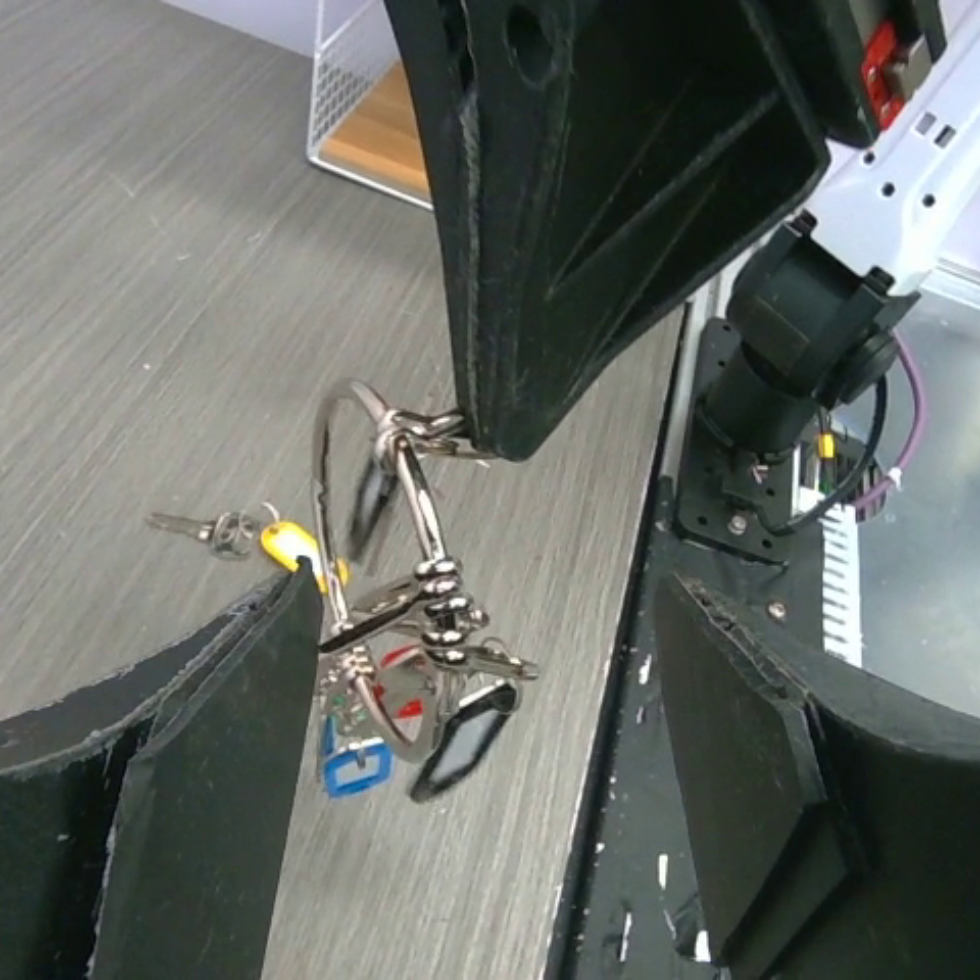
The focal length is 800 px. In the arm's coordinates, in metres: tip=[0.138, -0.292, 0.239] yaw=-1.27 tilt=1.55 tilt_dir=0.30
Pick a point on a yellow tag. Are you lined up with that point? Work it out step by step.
Yellow tag: pixel (284, 540)
Spot straight below the gripper: (381, 881)
Error right in the image ≈ -0.063 m
Error up in the image ≈ 0.149 m
Image right, in the arm's axes = (cos(yaw), sin(yaw)) = (cos(-1.27), sin(-1.27)) = (0.296, -0.955)
Image up, in the arm's axes = (-sin(yaw), cos(yaw)) = (0.955, 0.296)
Move = error right × image right + error up × image up = -0.063 × (0.296, -0.955) + 0.149 × (0.955, 0.296) = (0.124, 0.104) m
New position = tip + move = (0.138, -0.292) + (0.124, 0.104) = (0.262, -0.188) m
Distance to move = √(0.124² + 0.104²) = 0.162 m
Lined up (within 0.02 m)? 0.162 ≥ 0.02, so no
